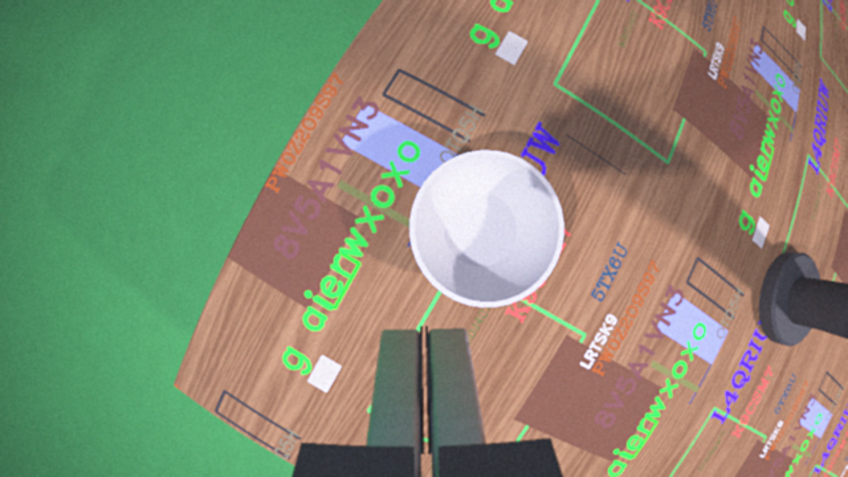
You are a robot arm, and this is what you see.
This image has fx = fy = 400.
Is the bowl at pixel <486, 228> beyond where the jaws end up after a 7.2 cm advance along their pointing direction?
yes
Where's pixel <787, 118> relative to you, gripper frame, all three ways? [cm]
In gripper coordinates, the offset from the fingertips to pixel <787, 118> is 37.1 cm right, 8.7 cm up and 20.2 cm forward.
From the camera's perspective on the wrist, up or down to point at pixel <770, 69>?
In the camera picture, the vertical way to aim at pixel <770, 69> is up.
